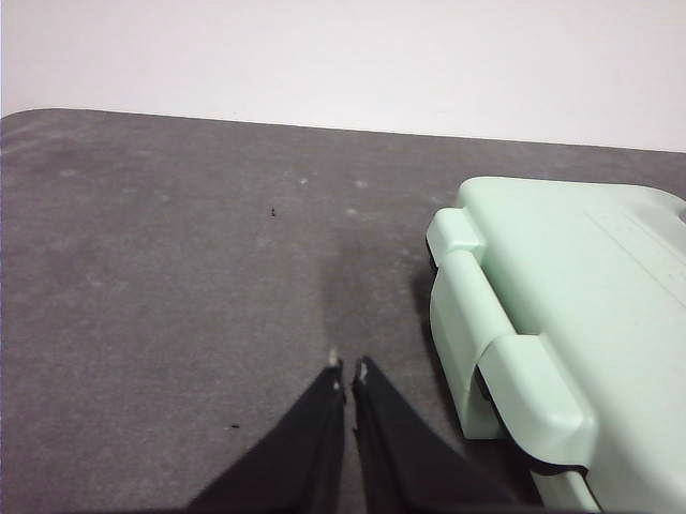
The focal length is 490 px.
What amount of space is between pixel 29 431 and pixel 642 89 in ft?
2.683

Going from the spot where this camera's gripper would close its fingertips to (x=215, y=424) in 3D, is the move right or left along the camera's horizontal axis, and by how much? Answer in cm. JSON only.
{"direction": "left", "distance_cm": 7.1}

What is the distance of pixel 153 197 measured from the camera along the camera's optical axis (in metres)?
0.460

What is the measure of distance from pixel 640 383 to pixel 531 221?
0.130 meters

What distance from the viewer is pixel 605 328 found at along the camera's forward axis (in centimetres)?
20.8

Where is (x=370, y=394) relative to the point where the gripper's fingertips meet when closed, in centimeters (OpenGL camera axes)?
(0.3, 0.2, 2.5)

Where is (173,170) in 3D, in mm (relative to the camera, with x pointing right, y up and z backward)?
(-189, 92, -519)

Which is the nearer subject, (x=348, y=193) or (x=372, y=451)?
(x=372, y=451)

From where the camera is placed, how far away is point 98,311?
0.319m

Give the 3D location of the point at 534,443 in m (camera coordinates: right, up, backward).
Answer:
(0.067, -0.069, -0.180)

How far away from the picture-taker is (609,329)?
0.207 metres

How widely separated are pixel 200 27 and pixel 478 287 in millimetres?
544

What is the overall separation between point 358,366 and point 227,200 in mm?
245

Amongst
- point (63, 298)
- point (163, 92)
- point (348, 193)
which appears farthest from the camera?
point (163, 92)

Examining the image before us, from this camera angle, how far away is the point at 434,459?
76 millimetres

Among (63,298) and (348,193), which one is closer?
(63,298)

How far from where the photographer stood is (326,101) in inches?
26.90

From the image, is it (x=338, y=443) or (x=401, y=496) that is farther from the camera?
(x=338, y=443)

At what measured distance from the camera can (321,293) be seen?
35.8 centimetres

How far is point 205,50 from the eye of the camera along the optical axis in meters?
0.635

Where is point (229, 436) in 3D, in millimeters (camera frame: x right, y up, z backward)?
(-62, -91, -249)

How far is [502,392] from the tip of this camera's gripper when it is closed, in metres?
0.099

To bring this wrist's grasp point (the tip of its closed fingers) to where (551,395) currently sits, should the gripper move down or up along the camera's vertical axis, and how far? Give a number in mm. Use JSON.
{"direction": "down", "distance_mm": 22}

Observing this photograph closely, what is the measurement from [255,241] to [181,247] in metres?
0.059

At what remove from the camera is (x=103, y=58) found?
0.628 m

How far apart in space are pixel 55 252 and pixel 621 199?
0.411 meters

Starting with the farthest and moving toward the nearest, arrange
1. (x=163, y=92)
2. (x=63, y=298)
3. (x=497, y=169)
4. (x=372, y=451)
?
1. (x=163, y=92)
2. (x=497, y=169)
3. (x=63, y=298)
4. (x=372, y=451)
